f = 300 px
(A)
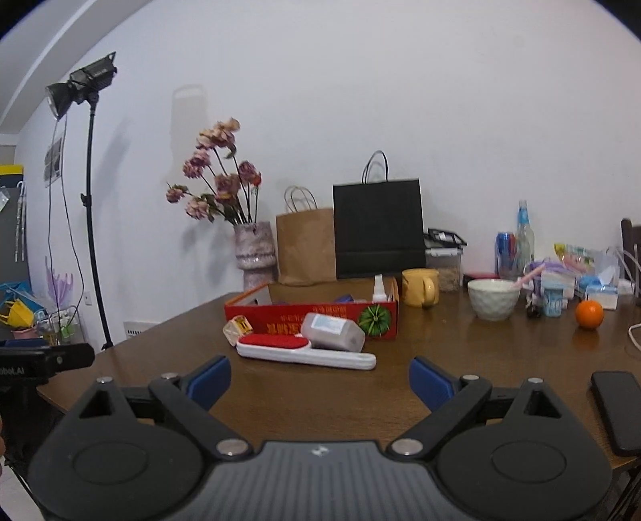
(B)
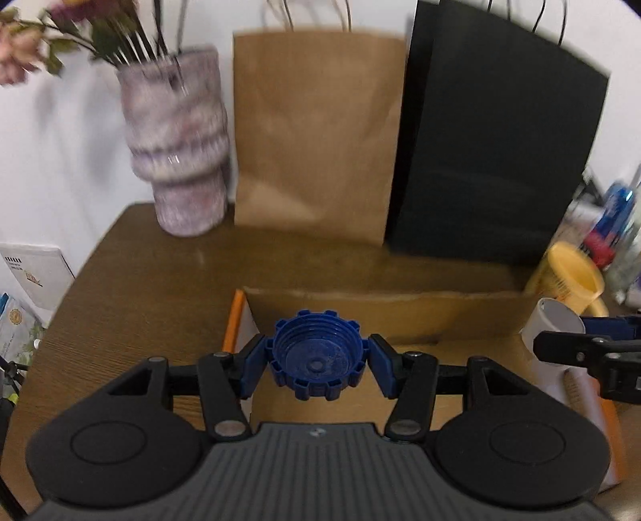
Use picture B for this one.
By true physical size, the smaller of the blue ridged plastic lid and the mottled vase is the blue ridged plastic lid.
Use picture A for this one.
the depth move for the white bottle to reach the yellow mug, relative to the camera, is farther
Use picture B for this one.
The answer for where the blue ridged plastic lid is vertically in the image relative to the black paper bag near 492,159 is down.
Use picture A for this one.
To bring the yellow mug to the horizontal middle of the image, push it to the left.
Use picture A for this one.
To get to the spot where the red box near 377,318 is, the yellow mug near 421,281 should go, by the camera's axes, 14.0 centimeters left, 7.0 centimeters down and 17.0 centimeters back.
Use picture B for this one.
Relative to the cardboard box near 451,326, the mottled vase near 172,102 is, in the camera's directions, 28.4 centimeters left, 23.0 centimeters up and 2.5 centimeters back.
